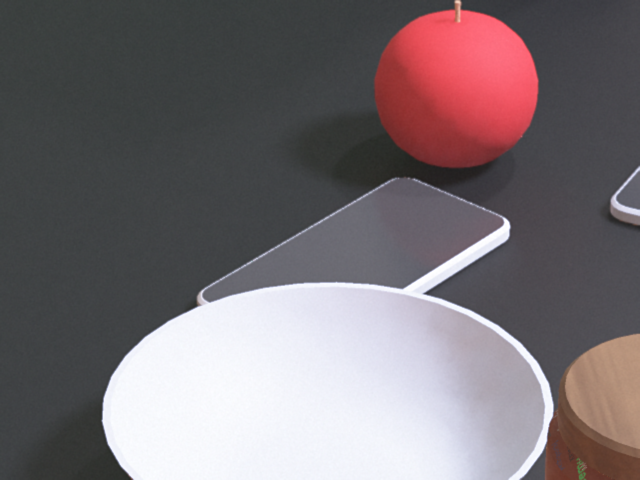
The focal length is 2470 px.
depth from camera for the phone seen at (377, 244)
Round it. about 113 centimetres
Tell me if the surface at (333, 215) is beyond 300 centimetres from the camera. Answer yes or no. no
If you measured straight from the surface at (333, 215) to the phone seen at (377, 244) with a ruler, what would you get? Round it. about 3 centimetres
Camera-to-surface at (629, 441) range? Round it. about 79 centimetres
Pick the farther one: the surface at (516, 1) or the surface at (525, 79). the surface at (516, 1)
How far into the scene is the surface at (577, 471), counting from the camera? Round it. about 80 centimetres
